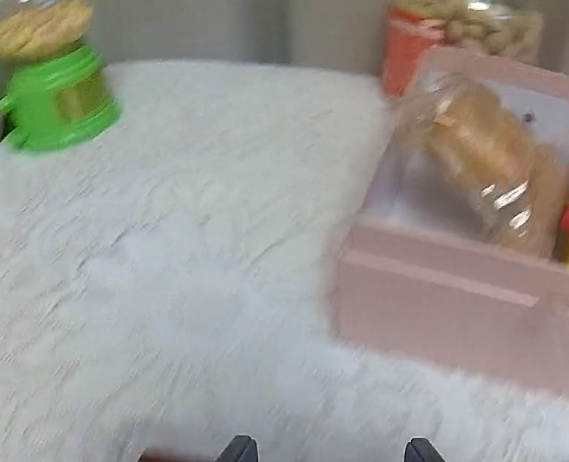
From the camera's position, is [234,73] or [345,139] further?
[234,73]

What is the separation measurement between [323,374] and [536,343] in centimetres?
9.0

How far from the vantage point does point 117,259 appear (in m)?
0.288

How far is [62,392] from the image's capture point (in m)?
0.222

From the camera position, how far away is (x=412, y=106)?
0.279 metres

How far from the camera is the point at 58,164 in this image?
0.368 metres

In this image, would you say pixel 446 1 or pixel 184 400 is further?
pixel 446 1

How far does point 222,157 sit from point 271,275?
0.115m

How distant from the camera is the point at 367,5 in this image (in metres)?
0.433

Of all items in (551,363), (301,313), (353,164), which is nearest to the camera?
(551,363)

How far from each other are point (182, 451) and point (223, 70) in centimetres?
35.8

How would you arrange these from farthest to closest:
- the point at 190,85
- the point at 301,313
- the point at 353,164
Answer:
1. the point at 190,85
2. the point at 353,164
3. the point at 301,313

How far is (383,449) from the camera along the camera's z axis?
0.199m

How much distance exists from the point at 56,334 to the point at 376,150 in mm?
230

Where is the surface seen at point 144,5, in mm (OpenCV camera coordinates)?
(-131, -211, 477)

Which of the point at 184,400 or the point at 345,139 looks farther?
the point at 345,139

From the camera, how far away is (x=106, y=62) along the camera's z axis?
0.518 meters

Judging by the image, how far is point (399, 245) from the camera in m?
0.205

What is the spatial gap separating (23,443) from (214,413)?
0.274 feet

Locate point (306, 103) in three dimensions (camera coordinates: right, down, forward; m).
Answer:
(0.016, -0.098, 0.420)

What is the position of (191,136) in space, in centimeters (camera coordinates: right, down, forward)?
(-6.5, -6.7, 38.4)

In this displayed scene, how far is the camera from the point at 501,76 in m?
0.334

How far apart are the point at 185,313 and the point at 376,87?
10.77 inches
